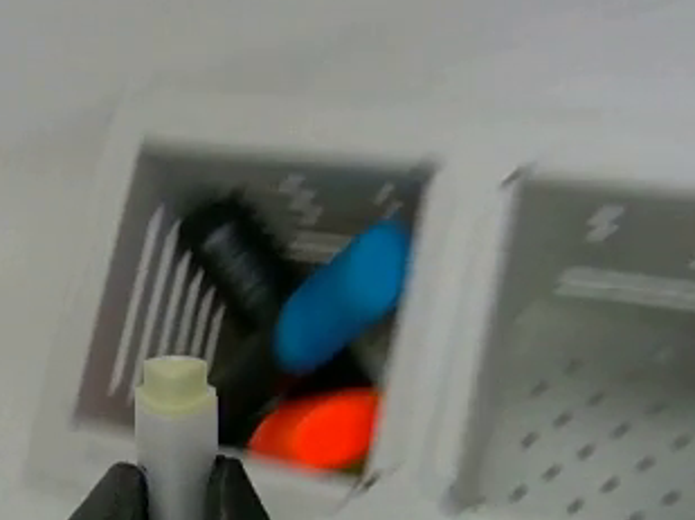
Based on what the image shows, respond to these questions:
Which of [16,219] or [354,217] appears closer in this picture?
[354,217]

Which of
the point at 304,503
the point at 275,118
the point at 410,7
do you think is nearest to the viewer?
the point at 304,503

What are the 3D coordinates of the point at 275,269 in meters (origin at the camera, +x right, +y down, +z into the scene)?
(-0.019, 0.002, 0.232)

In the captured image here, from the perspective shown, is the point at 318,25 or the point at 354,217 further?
the point at 318,25

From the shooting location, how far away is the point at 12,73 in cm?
40.4

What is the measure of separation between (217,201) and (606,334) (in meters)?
0.124

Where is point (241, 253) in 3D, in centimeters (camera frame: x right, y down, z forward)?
(-2.8, -0.2, 23.1)

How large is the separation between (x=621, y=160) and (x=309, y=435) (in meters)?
0.088

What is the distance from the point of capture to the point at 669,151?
0.200 m

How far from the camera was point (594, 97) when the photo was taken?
1.140 ft

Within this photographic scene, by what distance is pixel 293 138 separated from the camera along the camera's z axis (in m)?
0.217

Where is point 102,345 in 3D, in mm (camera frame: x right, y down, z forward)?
(-63, 22, 221)

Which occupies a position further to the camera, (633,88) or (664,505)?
(633,88)

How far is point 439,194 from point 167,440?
3.64 inches

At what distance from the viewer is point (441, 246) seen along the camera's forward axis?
20.1 centimetres

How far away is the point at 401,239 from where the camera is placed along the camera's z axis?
8.19 inches

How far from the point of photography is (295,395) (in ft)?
0.706

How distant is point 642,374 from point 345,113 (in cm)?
12.9

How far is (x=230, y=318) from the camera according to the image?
0.237m

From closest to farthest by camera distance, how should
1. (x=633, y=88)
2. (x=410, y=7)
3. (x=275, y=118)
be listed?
1. (x=275, y=118)
2. (x=633, y=88)
3. (x=410, y=7)

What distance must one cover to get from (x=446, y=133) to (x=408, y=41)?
169mm

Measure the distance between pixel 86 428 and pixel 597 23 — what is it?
0.250 m

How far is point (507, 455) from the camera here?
283mm
